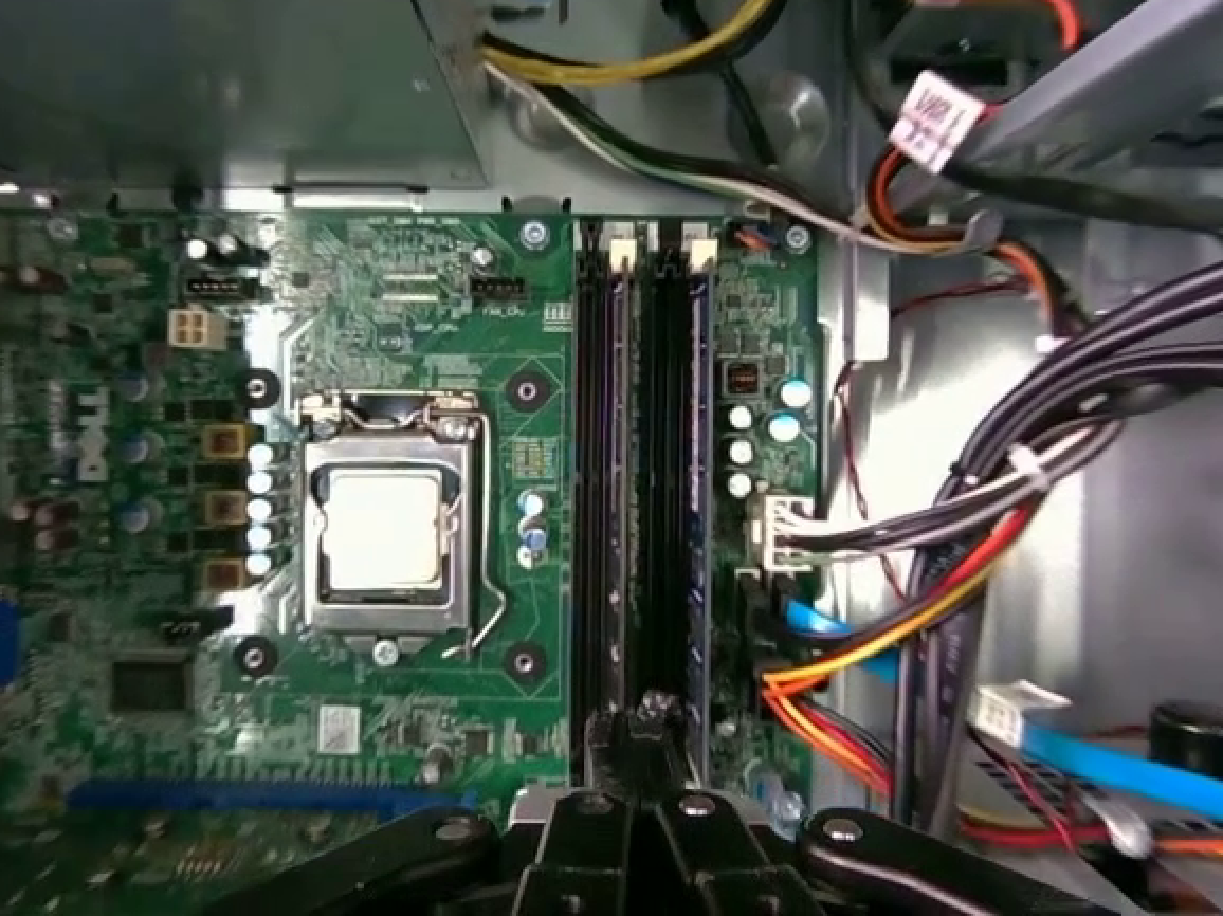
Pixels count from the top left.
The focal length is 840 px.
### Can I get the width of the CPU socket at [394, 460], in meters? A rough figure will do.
0.05 meters.

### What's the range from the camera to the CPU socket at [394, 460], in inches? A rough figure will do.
9 inches.

